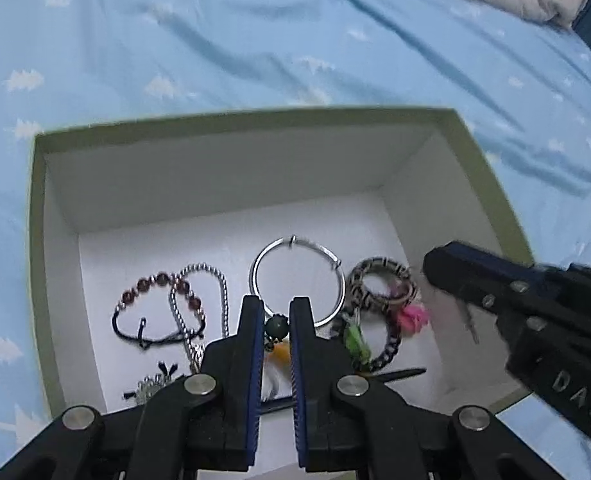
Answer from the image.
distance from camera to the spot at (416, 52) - 17 in
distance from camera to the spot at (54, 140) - 6 in
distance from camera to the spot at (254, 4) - 15 in
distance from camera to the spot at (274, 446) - 9 in
